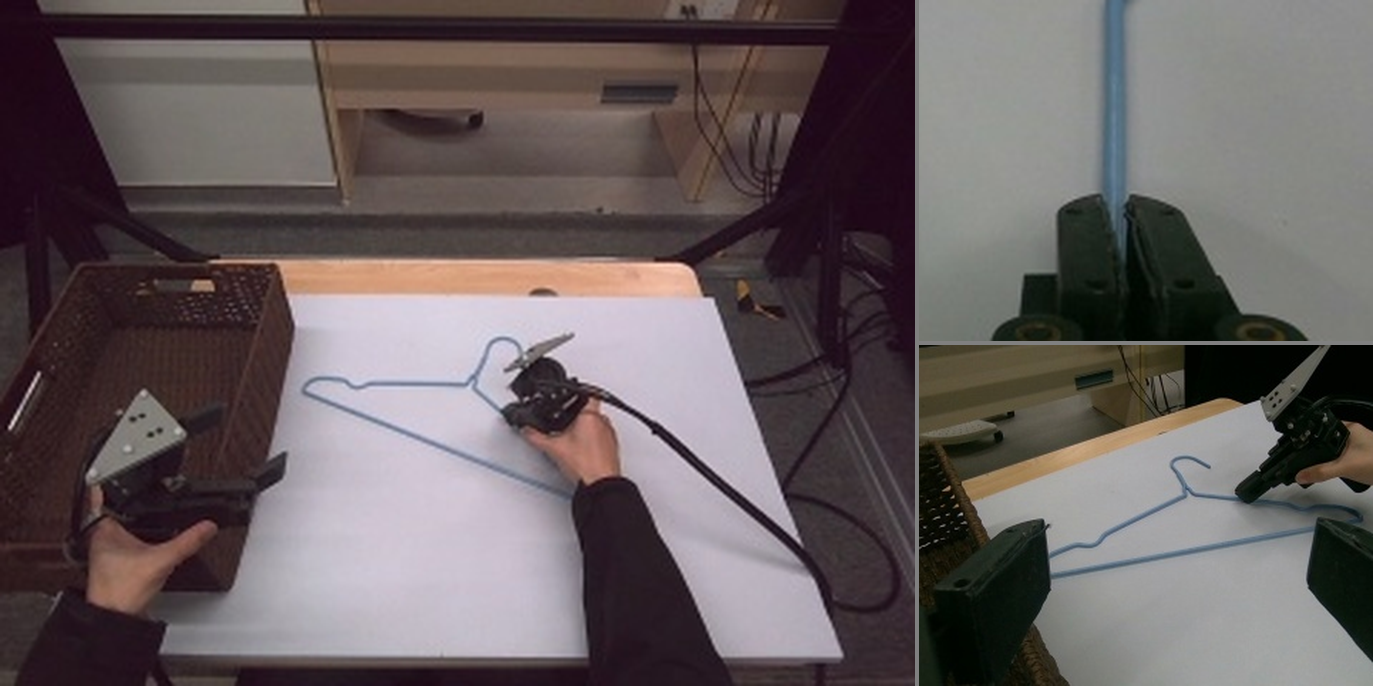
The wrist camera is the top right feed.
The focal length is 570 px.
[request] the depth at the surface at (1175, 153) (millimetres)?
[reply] Approx. 122 mm
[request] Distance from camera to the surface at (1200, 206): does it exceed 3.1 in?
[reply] Yep
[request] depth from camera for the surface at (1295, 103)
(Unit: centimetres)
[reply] Approx. 12.9 cm
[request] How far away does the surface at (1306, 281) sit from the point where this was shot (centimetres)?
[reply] Approx. 11.5 cm
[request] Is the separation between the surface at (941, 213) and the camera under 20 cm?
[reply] Yep
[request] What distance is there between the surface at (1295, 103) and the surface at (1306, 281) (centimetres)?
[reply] Approx. 3.9 cm
